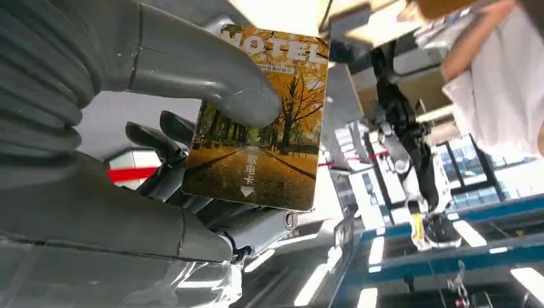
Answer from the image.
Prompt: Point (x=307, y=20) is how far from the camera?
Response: 43.9 centimetres

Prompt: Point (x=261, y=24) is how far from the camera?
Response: 42.5 centimetres

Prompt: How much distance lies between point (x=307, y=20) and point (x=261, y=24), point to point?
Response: 7.5 centimetres

